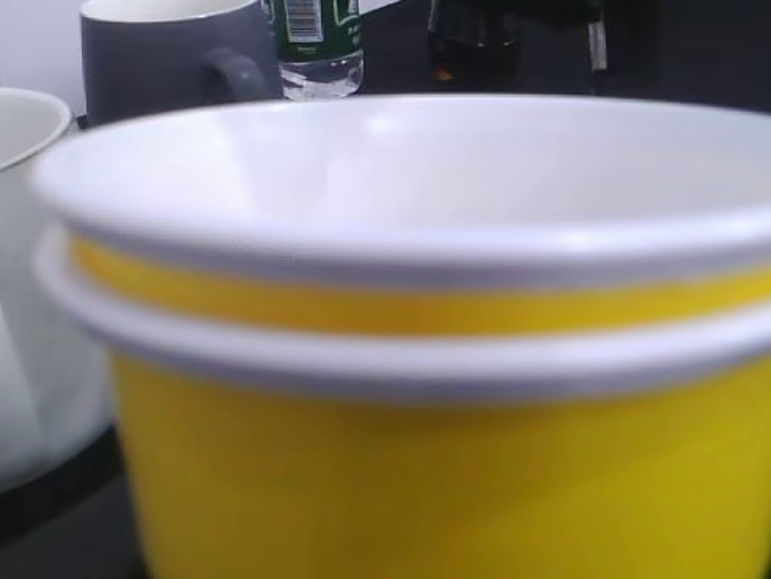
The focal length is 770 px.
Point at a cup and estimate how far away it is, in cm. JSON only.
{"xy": [181, 44], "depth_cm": 29.9}
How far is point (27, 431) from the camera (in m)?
0.173
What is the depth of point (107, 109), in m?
0.307
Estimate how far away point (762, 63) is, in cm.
49.6
